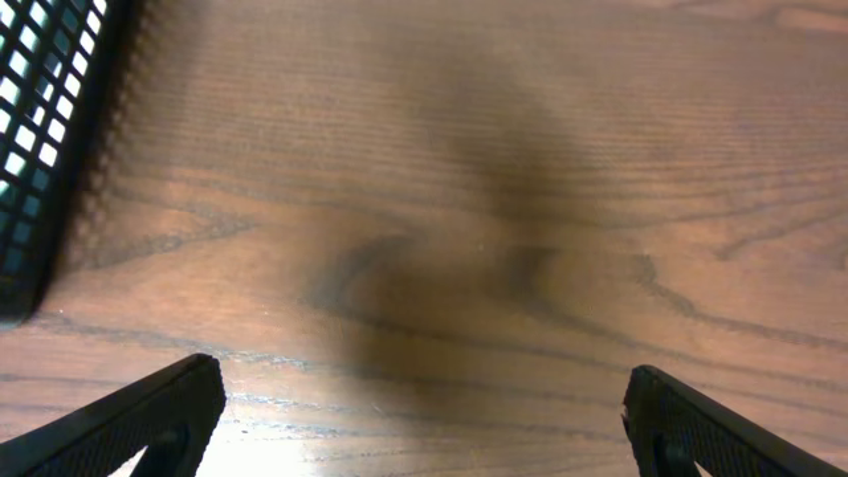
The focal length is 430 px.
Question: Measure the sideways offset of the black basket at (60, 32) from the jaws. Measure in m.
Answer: I'd say 0.169 m to the left.

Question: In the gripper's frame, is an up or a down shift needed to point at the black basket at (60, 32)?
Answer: Go up.

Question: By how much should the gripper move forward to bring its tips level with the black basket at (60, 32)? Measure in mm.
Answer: Roughly 147 mm ahead of the tips.

